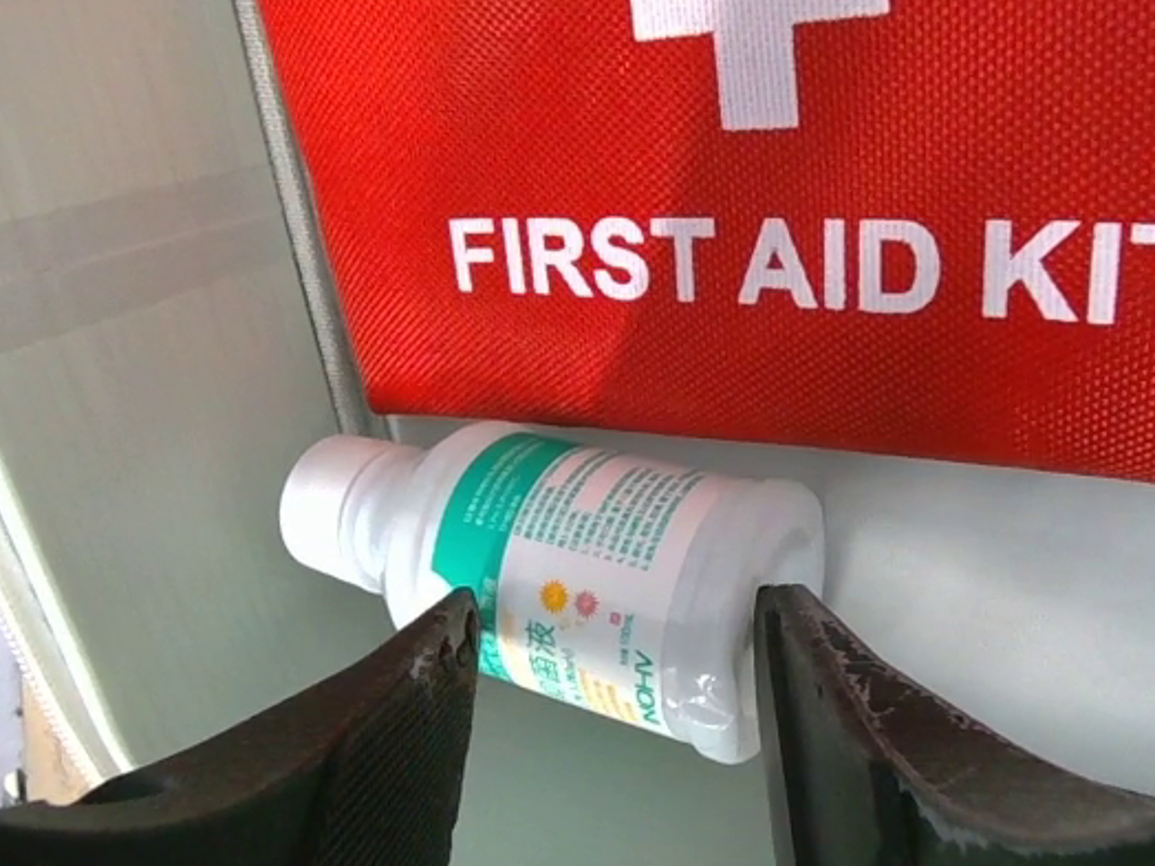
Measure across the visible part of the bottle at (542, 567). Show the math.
Physical size ~ 4.1 cm
Edge pixels: (499, 680), (587, 449)
Size in the image = sqrt((587 - 499)**2 + (680 - 449)**2) = 247 px
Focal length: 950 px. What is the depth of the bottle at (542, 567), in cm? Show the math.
Depth = focal length * physical size / size in the image = 950 * 4.1 / 247 = 15.8 cm
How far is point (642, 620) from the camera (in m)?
0.139
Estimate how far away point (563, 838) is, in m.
0.222
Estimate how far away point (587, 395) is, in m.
0.158
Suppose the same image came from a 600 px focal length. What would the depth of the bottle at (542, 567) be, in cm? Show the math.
Depth = focal length * physical size / size in the image = 600 * 4.1 / 247 = 10.0 cm
